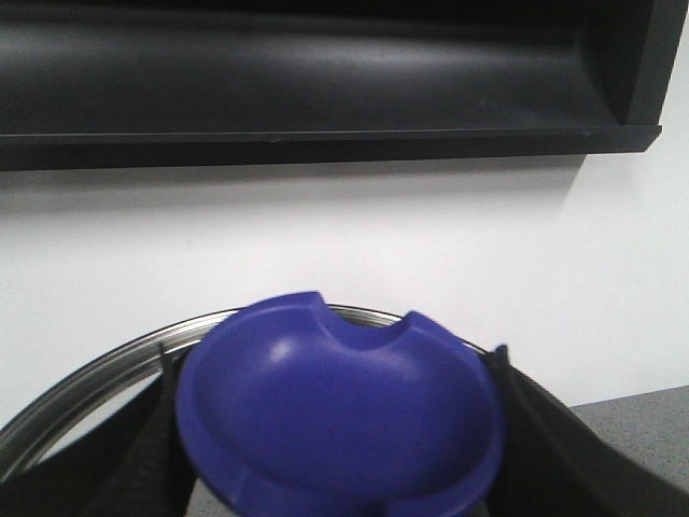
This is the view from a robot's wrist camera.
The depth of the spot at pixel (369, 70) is 392 millimetres.
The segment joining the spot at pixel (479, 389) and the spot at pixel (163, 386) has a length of 58 millimetres.
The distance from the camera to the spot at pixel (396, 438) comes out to 99 millimetres.
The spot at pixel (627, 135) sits 438 millimetres from the camera.
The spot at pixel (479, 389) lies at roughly 102 millimetres from the camera.
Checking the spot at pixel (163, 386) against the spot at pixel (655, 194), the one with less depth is the spot at pixel (163, 386).
